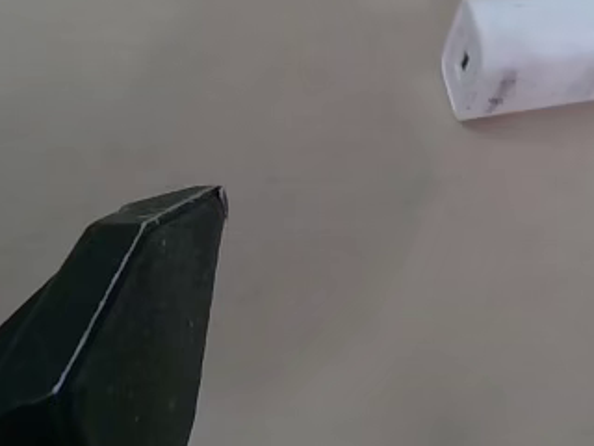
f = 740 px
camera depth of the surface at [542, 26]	18.6 cm
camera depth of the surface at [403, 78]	22.0 cm
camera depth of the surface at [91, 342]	6.6 cm
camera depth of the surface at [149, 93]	21.2 cm
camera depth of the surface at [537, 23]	18.6 cm
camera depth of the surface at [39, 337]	6.7 cm
